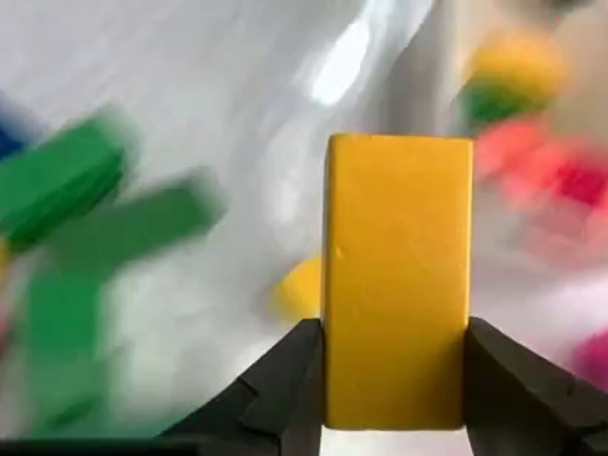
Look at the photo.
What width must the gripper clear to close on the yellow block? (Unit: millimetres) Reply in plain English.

Somewhere near 31 millimetres.

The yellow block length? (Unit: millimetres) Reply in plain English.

My estimate is 61 millimetres.

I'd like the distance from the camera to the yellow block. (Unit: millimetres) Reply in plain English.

The depth is 100 millimetres.

